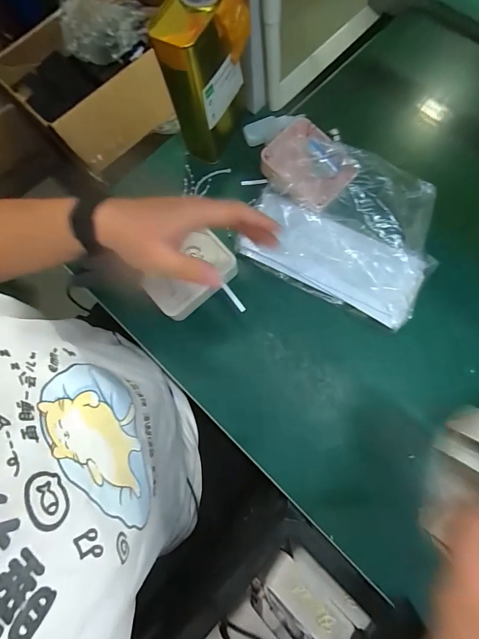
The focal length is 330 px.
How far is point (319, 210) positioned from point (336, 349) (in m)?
0.202

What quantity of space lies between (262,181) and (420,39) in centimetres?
47.1

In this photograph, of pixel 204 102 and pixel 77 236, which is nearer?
pixel 77 236

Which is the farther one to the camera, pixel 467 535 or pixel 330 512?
pixel 330 512

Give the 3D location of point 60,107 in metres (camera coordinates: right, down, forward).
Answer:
(-0.576, -0.695, 1.046)

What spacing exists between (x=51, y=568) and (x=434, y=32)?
93.8cm

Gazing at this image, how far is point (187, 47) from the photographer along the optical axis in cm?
34.7

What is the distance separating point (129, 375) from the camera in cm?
46.3

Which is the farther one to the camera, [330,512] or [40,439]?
[330,512]

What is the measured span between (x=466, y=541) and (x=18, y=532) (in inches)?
12.85

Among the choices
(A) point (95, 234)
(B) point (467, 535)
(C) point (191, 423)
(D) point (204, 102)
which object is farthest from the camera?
(C) point (191, 423)

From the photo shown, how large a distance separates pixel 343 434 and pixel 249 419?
13.5cm

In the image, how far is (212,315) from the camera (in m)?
0.487

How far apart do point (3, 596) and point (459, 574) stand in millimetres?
310

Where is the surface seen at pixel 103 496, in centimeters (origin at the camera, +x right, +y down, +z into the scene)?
(-11.9, 15.5, 31.2)

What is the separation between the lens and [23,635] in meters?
0.212

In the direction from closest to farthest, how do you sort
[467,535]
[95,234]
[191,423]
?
[467,535] < [95,234] < [191,423]

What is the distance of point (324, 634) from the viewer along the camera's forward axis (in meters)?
0.423

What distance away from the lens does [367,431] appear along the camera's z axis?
45.8cm

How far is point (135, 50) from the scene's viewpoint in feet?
3.562

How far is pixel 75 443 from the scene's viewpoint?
1.035 feet

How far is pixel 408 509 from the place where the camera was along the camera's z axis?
0.415 m

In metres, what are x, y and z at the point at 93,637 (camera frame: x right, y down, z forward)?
(-0.100, 0.220, 0.254)
